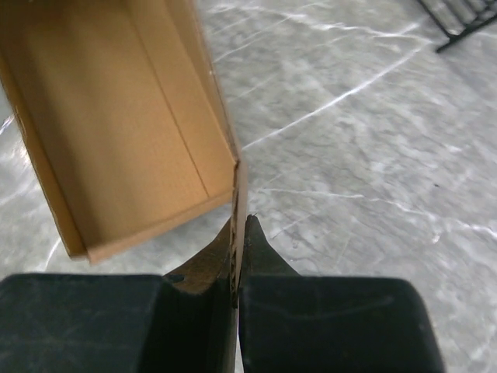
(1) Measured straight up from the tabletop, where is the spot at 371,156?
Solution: 0 millimetres
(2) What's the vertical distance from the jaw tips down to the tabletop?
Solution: 102 millimetres
